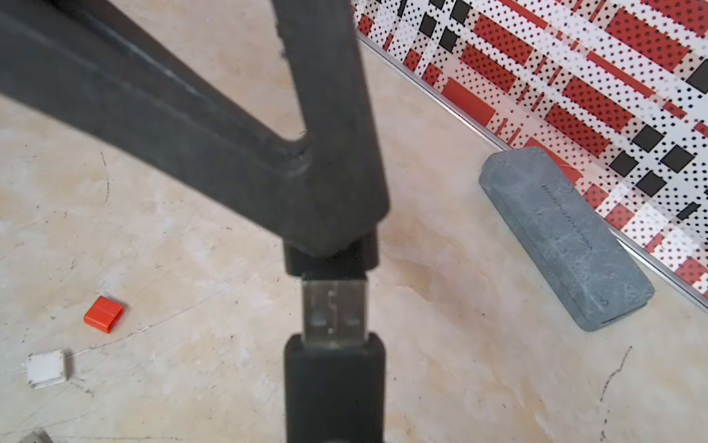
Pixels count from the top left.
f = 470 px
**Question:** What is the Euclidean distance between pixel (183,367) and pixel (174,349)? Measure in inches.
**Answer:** 0.5 inches

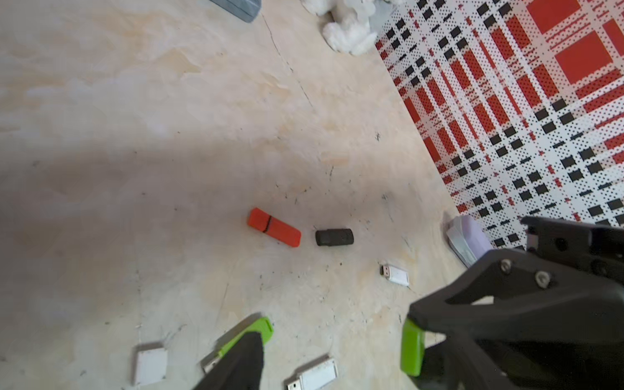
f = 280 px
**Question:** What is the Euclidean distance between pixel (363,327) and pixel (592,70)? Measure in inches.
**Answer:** 24.9 inches

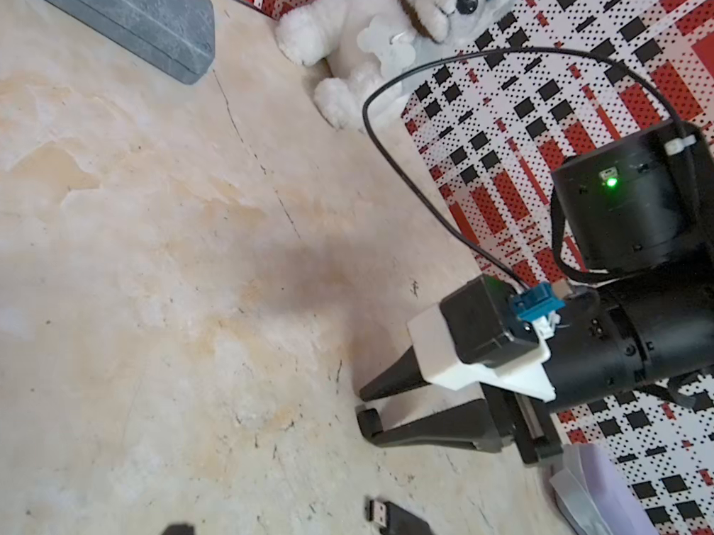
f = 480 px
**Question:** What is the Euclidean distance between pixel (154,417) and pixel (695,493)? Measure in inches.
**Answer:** 26.9 inches

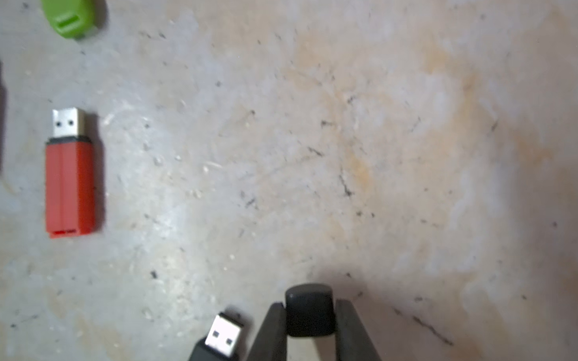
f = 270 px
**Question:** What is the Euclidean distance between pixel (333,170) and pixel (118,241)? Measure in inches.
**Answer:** 4.0 inches

